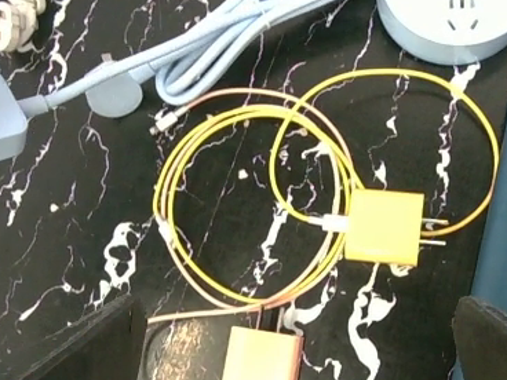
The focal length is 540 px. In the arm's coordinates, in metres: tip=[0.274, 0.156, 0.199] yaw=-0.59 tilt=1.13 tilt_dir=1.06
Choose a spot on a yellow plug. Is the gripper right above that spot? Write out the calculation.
Yellow plug: at (383, 233)
Spot straight below the gripper: (351, 345)
Offset right in the picture ≈ 0.023 m
Offset up in the picture ≈ 0.061 m
Picture right, in the arm's axes = (cos(yaw), sin(yaw)) = (cos(-0.59), sin(-0.59)) = (0.831, -0.556)
Picture up, in the arm's axes = (-sin(yaw), cos(yaw)) = (0.556, 0.831)
Move = offset right · picture right + offset up · picture up = 0.023 · (0.831, -0.556) + 0.061 · (0.556, 0.831) = (0.053, 0.038) m
New position = tip + move = (0.274, 0.156) + (0.053, 0.038) = (0.327, 0.194) m
Distance to move = √(0.053² + 0.038²) = 0.065 m
Lined up (within 0.02 m)? 0.065 ≥ 0.02, so no
